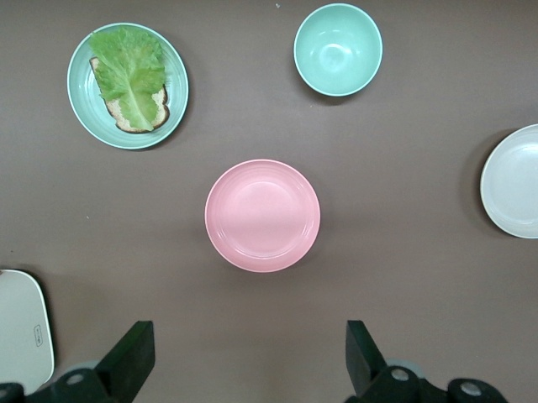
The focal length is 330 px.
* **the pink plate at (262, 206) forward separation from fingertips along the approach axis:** 0.419 m
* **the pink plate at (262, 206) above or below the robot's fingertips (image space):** above
